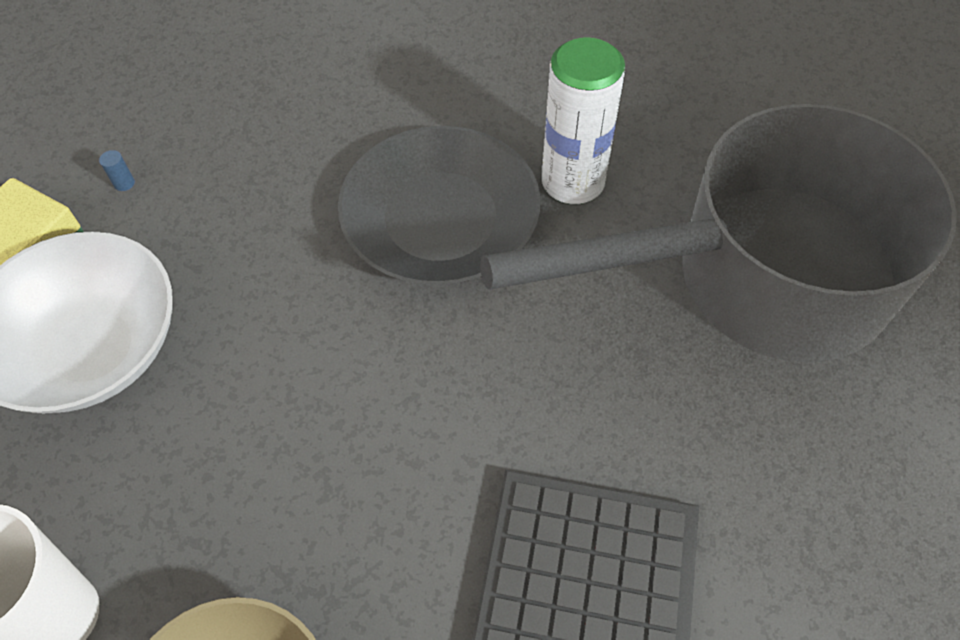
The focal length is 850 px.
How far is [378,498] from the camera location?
57.7 centimetres

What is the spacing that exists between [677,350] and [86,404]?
0.418 metres

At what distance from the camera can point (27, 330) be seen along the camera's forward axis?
2.089 feet

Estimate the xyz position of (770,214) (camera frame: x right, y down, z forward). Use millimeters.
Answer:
(237, -86, 694)

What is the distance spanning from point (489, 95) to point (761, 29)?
0.275 m

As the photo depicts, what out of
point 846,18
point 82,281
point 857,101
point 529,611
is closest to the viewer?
point 529,611

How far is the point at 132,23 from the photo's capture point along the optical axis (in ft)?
2.725

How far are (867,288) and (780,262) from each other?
0.067 metres

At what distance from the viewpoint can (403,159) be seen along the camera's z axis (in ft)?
2.356

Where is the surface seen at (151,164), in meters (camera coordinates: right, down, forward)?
(-0.285, -0.135, 0.735)

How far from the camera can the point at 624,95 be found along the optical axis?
0.772m

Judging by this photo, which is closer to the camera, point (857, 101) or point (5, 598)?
point (5, 598)

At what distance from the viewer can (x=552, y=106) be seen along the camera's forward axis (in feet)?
2.061

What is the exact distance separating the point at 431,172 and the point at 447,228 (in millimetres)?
61

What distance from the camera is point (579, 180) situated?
67.6 cm

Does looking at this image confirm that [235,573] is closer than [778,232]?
Yes

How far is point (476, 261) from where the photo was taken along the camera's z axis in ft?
2.178

